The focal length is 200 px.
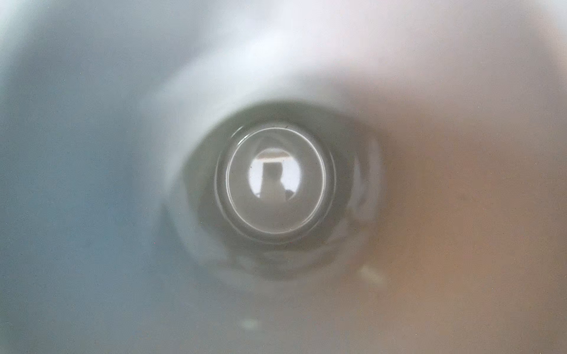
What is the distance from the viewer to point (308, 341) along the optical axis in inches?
3.06

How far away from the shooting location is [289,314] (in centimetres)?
6.9

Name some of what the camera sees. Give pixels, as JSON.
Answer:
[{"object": "grey cup", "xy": [276, 183]}]

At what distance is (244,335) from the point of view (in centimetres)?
5.9

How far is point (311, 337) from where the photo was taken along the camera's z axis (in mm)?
79
